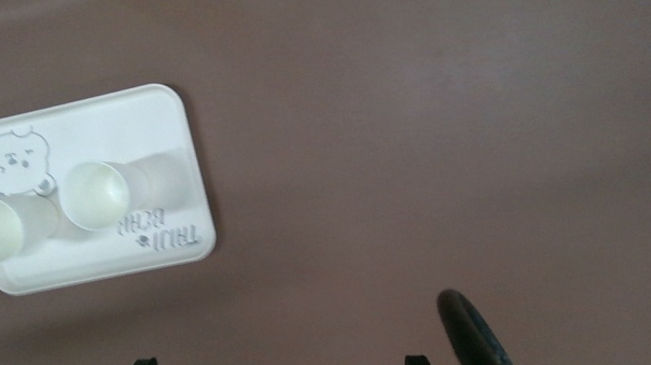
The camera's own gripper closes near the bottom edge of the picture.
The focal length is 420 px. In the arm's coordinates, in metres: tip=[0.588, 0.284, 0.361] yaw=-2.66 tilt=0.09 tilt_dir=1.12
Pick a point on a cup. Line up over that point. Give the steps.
Cup: pixel (0, 225)
Where the gripper would land: (317, 209)
Offset right in the picture ~ -0.348 m
Offset up in the picture ~ -0.004 m
Picture right, in the arm's axes = (cos(yaw), sin(yaw)) = (cos(-2.66), sin(-2.66)) = (-0.886, -0.463)
Picture up, in the arm's axes = (-sin(yaw), cos(yaw)) = (0.463, -0.886)
Move = offset right * picture right + offset up * picture up = -0.348 * (-0.886, -0.463) + (-0.004) * (0.463, -0.886) = (0.306, 0.165) m
New position = tip + move = (0.588, 0.284) + (0.306, 0.165) = (0.894, 0.449) m
Distance to move = sqrt(0.306**2 + 0.165**2) = 0.348 m
Lined up before the move (within 0.02 m)? 0.348 >= 0.02, so no
